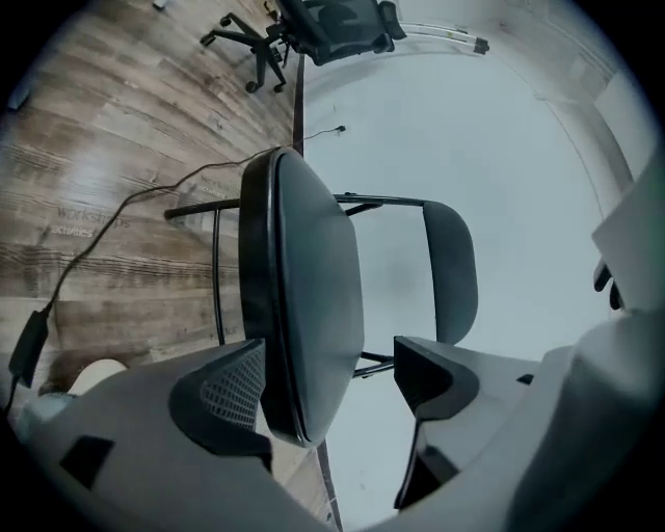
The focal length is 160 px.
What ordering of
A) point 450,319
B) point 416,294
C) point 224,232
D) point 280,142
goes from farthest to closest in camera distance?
point 280,142 > point 416,294 > point 224,232 > point 450,319

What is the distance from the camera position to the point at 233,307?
48.0cm

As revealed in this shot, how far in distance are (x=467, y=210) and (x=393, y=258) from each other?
428 mm

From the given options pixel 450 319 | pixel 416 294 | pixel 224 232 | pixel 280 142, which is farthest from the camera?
pixel 280 142

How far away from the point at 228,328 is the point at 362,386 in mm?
682

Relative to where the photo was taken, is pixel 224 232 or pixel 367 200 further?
pixel 224 232

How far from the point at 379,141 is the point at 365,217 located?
467mm

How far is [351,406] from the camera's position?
682 millimetres

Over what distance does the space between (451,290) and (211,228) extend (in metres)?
0.758

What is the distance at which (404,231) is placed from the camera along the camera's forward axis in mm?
681

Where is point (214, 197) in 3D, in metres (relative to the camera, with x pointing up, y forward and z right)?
(0.229, 0.443, -0.404)

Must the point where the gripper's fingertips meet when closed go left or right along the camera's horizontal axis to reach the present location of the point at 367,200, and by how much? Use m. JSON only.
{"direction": "right", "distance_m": 0.084}

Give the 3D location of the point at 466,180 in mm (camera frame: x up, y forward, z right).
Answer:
(412, 573, 656)

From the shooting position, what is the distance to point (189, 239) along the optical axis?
36.0cm

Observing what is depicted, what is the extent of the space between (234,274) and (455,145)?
1.210m

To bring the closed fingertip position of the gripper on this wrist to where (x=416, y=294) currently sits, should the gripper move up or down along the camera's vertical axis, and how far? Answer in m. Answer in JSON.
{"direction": "down", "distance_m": 0.085}

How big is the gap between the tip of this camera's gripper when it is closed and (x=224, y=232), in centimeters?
55.9

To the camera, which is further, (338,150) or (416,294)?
(338,150)

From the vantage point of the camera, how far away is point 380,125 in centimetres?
72.9

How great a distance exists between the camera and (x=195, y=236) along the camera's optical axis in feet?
1.241

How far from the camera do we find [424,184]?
0.647 metres

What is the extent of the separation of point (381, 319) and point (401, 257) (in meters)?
0.307

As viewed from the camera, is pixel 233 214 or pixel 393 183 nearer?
pixel 233 214

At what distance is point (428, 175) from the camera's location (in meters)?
0.640

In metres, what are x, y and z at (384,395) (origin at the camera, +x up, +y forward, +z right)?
(-0.662, 0.631, 0.267)

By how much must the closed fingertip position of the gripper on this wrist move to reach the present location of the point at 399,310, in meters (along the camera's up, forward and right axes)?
(-0.159, 0.566, 0.304)

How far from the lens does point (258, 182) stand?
0.324ft
